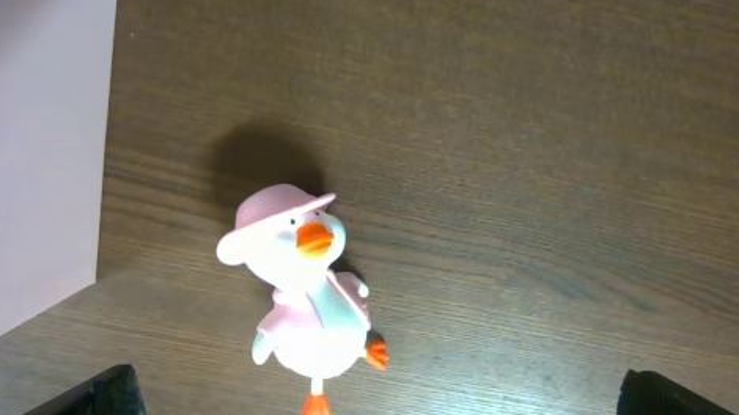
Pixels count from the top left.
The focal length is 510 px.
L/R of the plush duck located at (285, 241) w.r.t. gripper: left
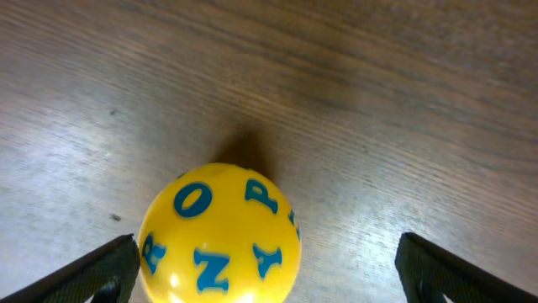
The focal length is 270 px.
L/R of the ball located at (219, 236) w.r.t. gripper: left
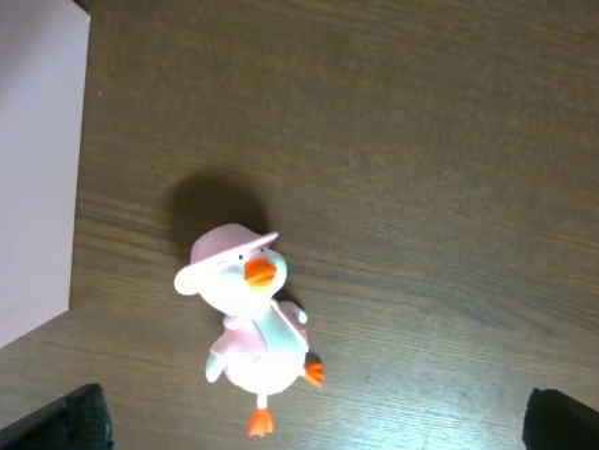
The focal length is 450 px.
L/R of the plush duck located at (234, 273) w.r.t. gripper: left
